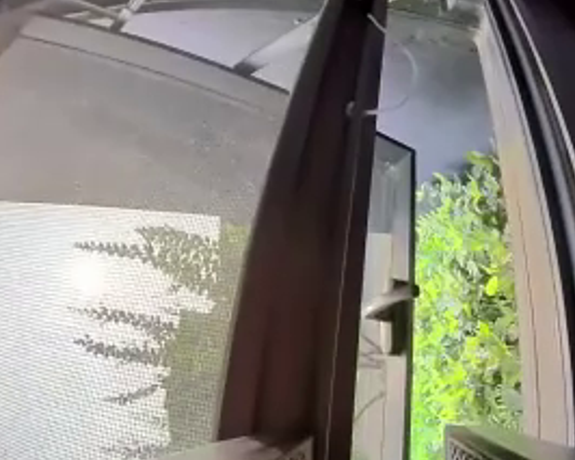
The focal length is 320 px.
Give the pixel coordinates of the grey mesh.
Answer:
(29, 322)

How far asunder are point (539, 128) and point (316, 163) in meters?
0.165

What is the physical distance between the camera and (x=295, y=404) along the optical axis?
0.102 metres

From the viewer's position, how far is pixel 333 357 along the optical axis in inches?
4.28

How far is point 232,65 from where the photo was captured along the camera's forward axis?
544 millimetres

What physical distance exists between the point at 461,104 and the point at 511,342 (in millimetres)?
479

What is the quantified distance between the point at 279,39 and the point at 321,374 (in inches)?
20.00

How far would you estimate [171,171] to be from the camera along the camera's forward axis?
0.487 m

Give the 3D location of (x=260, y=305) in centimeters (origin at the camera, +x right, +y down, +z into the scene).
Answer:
(-1.0, 2.6, 11.4)

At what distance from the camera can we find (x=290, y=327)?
0.112 meters

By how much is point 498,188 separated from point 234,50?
0.484m

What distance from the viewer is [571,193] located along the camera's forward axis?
0.138 metres

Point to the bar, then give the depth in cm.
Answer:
[340, 258], 12.2 cm

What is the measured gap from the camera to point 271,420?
3.93 inches

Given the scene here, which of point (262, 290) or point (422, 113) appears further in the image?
point (422, 113)

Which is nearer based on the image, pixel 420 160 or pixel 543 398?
pixel 543 398

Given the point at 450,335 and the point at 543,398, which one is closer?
the point at 543,398

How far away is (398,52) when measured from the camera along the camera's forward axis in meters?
0.535

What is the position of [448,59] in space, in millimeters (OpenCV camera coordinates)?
(271, -321, 517)
